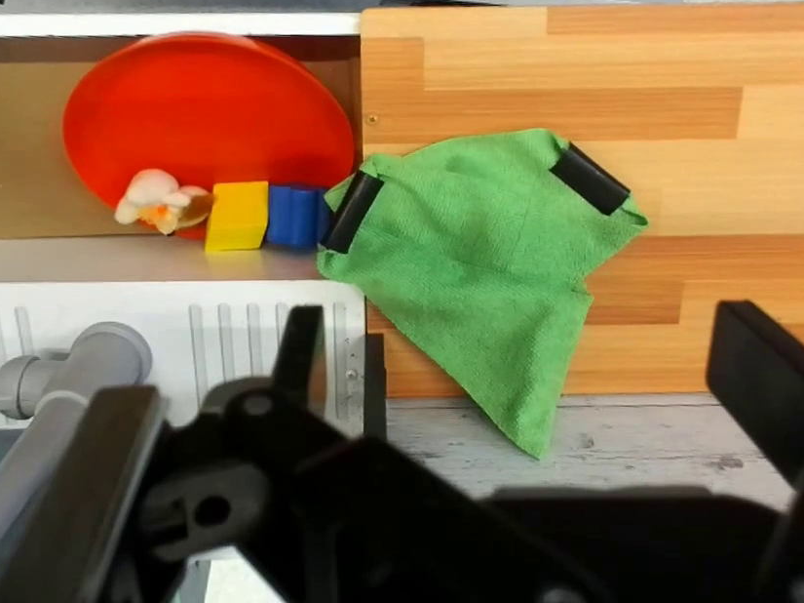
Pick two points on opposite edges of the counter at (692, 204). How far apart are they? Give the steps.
Real span ≈ 26.7 cm
Edge pixels: (690, 5), (695, 391)
Span in the image = √((695 − 690)² + (391 − 5)²) = 386 px
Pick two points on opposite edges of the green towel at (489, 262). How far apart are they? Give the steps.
Real span ≈ 16.2 cm
Edge pixels: (416, 346), (585, 154)
Span in the image = √((585 − 416)² + (346 − 154)²) = 256 px
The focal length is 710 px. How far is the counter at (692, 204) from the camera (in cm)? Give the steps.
Depth = focal length × real span / span in the image = 710 × 26.7 / 386 = 49.1 cm
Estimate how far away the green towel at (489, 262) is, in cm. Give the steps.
Depth = focal length × real span / span in the image = 710 × 16.2 / 256 = 44.9 cm
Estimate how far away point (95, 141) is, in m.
0.49
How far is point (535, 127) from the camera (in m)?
0.46
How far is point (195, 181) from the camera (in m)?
0.52
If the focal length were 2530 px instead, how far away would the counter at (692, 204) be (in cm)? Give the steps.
Depth = focal length × real span / span in the image = 2530 × 26.7 / 386 = 175.0 cm
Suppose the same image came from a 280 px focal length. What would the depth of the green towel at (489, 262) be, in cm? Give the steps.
Depth = focal length × real span / span in the image = 280 × 16.2 / 256 = 17.7 cm
